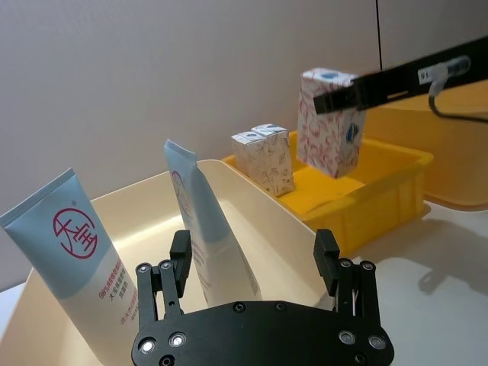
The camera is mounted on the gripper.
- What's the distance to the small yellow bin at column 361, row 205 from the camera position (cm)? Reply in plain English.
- From the lens, the small yellow bin at column 361, row 205 is about 29.9 cm away.
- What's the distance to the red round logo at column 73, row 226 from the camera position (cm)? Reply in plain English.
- From the lens, the red round logo at column 73, row 226 is about 21.0 cm away.
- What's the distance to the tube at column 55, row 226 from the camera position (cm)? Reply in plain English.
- From the lens, the tube at column 55, row 226 is about 19.4 cm away.
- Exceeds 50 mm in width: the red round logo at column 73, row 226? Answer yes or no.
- no
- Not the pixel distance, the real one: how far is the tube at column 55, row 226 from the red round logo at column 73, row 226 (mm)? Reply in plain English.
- The direct distance between the tube at column 55, row 226 and the red round logo at column 73, row 226 works out to 17 mm.
